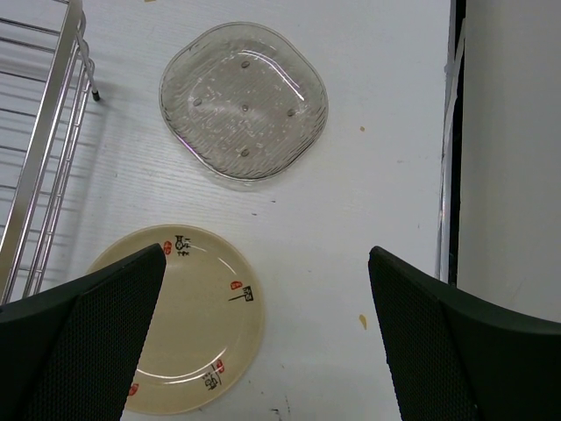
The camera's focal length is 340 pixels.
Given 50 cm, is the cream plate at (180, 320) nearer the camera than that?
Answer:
Yes
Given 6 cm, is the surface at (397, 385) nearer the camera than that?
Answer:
No
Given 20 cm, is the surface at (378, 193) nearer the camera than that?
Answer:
No
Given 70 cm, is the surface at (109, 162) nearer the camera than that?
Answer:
Yes
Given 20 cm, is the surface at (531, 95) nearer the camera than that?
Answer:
No
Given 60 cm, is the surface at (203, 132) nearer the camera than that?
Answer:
Yes
